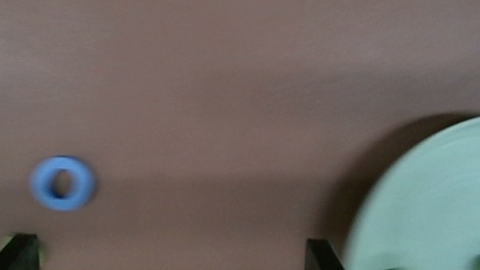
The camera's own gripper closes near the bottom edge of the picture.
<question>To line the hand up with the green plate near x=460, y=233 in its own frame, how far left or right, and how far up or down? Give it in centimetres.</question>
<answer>right: 17.9, down: 4.2</answer>
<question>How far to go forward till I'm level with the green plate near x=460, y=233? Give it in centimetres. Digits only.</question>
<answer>12.5</answer>
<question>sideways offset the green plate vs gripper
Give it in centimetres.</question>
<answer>right: 17.9</answer>
